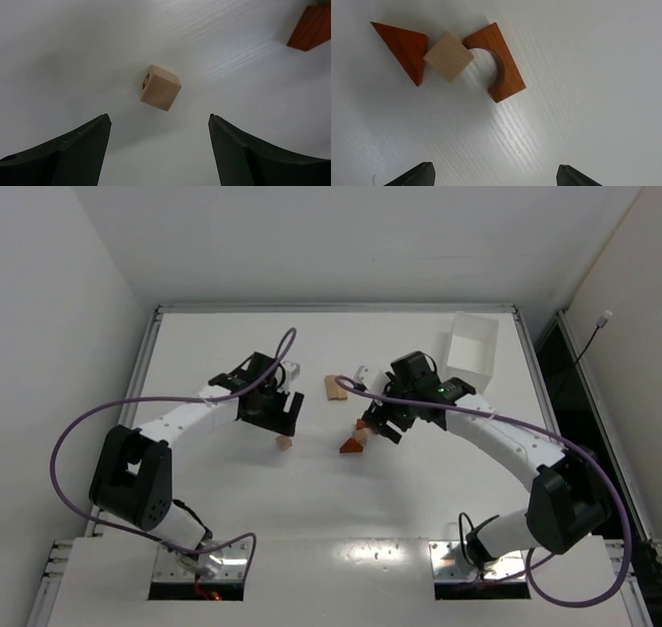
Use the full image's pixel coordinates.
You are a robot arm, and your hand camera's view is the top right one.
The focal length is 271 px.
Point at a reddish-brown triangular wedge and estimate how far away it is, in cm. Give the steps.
Location: (404, 49)
Opposite edges: (394, 55), (423, 34)
Size in the image = √((423 - 394)² + (55 - 34)²) = 36 px
Actual size ≈ 2.8 cm
Depth = focal length × actual size / size in the image = 271 × 2.8 / 36 = 21.1 cm
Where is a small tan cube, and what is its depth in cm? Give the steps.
Location: (449, 56)
Opposite edges: (435, 44), (463, 70)
Size in the image = √((463 - 435)² + (70 - 44)²) = 38 px
Actual size ≈ 2.9 cm
Depth = focal length × actual size / size in the image = 271 × 2.9 / 38 = 20.7 cm
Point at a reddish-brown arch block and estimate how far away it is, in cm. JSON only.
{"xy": [499, 59], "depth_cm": 23.3}
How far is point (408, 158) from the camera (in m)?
0.259
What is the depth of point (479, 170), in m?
0.274
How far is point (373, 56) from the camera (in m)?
0.231
